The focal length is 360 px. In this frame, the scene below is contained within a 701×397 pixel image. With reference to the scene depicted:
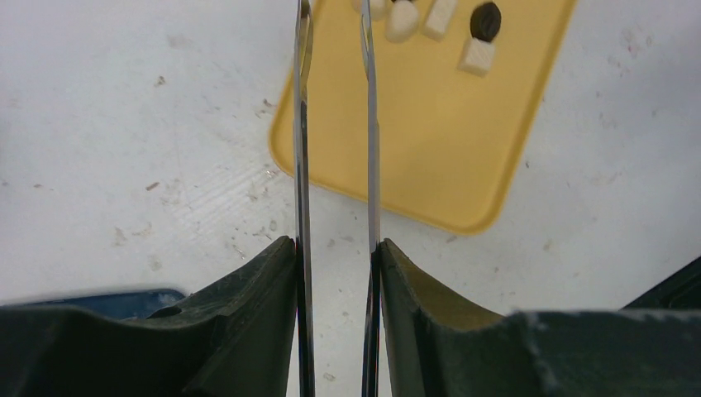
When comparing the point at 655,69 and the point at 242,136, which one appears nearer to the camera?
the point at 242,136

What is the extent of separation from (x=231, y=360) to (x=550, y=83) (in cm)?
37.2

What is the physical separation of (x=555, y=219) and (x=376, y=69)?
224mm

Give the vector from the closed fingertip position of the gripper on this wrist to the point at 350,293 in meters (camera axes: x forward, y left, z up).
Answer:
(0.186, -0.007, -0.068)

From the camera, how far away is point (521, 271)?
0.346m

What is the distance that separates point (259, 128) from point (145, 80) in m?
0.107

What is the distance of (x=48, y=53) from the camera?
0.998 feet

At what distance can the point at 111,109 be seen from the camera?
0.311 m

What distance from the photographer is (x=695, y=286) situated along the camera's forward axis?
1.153 feet

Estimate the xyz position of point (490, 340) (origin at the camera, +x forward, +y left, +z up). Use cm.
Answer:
(3.6, -1.4, -1.4)

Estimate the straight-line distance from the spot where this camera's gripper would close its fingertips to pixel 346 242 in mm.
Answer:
184

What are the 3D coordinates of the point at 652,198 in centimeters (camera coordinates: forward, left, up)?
(35.1, -30.2, 0.5)

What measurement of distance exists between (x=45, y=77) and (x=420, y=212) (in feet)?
1.150

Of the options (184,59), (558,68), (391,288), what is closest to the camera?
(391,288)

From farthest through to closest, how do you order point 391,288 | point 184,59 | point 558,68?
point 558,68 > point 184,59 > point 391,288

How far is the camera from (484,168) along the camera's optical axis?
0.336 metres

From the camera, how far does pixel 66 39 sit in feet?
0.999

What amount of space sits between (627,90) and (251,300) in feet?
1.352

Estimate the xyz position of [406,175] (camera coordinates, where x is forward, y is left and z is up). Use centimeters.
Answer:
(33.1, -5.3, 2.5)

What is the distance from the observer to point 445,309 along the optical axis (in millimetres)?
74

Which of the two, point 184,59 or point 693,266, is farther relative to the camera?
point 693,266

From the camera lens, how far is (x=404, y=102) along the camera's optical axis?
12.85 inches

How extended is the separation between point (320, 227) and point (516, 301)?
0.204 meters

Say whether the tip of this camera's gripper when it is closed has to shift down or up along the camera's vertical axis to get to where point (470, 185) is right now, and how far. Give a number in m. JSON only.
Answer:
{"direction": "up", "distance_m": 0.033}

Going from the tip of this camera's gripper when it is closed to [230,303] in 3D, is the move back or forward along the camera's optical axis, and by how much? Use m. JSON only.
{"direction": "back", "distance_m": 0.071}

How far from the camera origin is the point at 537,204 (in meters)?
0.343

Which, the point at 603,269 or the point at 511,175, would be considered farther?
the point at 603,269
